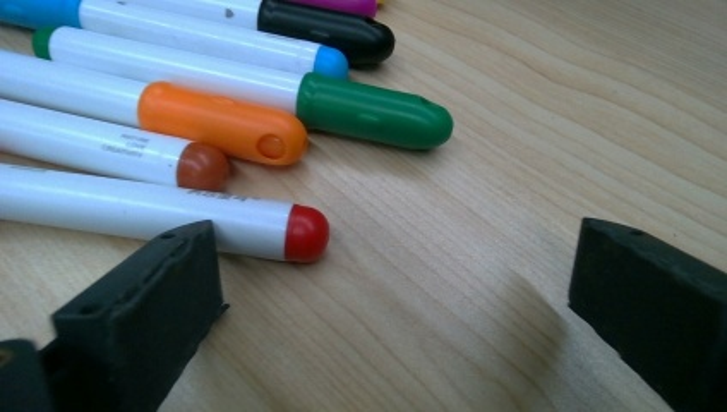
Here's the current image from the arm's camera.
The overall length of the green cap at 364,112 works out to 2 inches.
